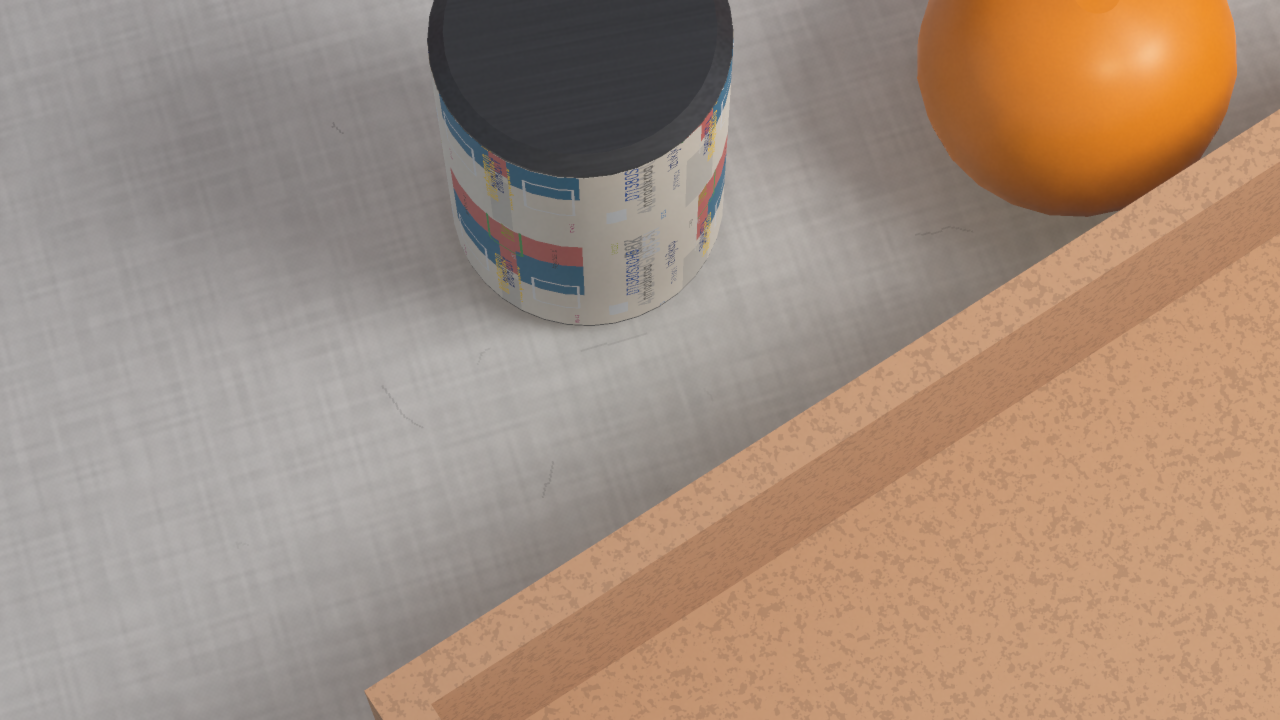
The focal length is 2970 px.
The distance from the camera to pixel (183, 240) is 81 centimetres.
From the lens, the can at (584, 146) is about 70 centimetres away.
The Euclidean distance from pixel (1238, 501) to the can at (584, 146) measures 21 centimetres.
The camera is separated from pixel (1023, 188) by 77 centimetres.
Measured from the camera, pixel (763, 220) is 82 centimetres away.
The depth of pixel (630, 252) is 76 centimetres.
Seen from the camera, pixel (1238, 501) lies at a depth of 79 centimetres.
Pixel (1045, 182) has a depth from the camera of 77 centimetres.
